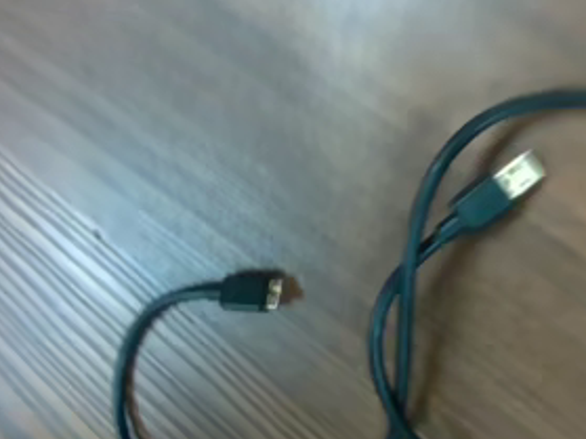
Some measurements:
Operator: Report the point-to-point distance between the surface at (574, 99) and the surface at (51, 200).
Robot: 23.7 centimetres
Operator: Calculate the distance from the surface at (389, 314) to the surface at (19, 251).
Robot: 19.1 centimetres
Operator: Estimate the true distance between the surface at (517, 190) and the surface at (213, 24).
Robot: 13.8 centimetres
Operator: What's the distance to the surface at (213, 24) from the camera position?
Robot: 28.1 centimetres
Operator: the camera and the surface at (574, 99) more than 40 centimetres apart? (Y/N)
Robot: N
Operator: depth of the surface at (389, 314)
Robot: 26.2 centimetres
